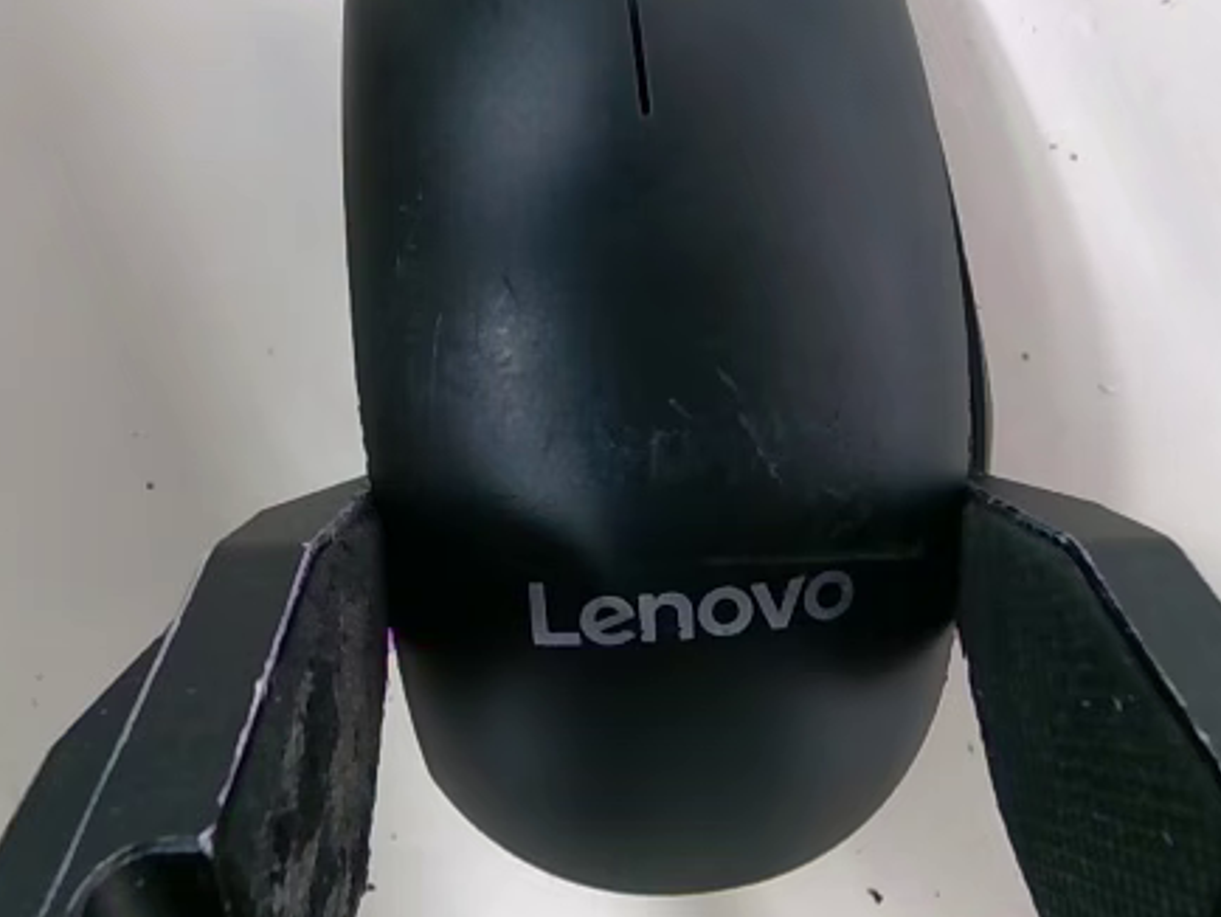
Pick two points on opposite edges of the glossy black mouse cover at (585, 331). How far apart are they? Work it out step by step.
Physical span ≈ 5.3 cm
Edge pixels: (358, 350), (967, 301)
Apparent span = √((967 - 358)² + (350 - 301)²) = 611 px
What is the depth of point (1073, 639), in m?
0.072
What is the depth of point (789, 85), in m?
0.092
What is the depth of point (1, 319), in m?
0.128
